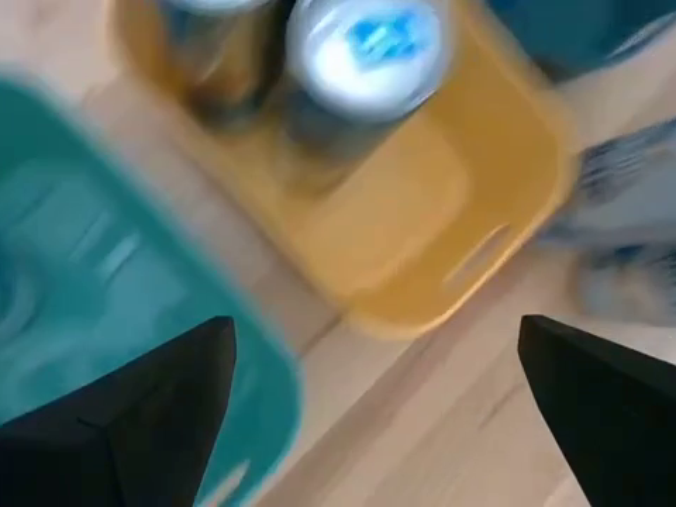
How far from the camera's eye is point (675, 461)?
6.3 cm

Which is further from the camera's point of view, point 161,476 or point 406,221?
point 406,221

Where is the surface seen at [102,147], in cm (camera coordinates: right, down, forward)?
(-9.3, -4.2, 17.8)

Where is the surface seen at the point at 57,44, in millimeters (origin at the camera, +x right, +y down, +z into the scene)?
(-158, -117, 253)

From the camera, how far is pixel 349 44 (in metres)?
0.145

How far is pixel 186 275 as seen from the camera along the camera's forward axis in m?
0.253

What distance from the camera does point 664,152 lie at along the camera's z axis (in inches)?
7.49

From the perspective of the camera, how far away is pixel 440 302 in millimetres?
216

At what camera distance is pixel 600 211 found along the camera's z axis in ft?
0.745

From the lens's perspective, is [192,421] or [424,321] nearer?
[192,421]

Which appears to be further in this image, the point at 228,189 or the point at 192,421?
the point at 228,189

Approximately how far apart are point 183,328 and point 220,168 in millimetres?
95

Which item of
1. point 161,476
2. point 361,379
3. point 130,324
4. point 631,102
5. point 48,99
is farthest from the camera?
point 631,102

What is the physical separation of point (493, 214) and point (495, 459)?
0.525ft

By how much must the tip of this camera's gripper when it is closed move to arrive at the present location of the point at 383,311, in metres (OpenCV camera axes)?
(0.013, 0.009, 0.115)

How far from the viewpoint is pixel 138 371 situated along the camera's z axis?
2.96 inches

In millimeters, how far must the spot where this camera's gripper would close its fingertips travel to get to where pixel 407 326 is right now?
97

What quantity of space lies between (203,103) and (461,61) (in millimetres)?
135

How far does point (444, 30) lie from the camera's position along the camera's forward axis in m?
0.150

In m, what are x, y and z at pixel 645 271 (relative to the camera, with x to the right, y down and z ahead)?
(0.171, 0.010, 0.253)

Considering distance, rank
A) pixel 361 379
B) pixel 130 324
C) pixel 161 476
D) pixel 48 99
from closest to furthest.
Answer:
pixel 161 476
pixel 48 99
pixel 130 324
pixel 361 379

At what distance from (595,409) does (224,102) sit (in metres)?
0.194

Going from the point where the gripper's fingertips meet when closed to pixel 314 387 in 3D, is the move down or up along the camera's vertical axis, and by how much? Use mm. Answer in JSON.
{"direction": "down", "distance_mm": 60}

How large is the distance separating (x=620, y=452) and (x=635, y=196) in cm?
16.8

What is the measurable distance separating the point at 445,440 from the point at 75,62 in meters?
0.314

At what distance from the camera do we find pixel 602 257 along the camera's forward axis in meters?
0.287

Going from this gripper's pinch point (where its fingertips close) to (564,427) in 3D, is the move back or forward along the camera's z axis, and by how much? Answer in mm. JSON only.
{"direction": "back", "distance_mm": 21}
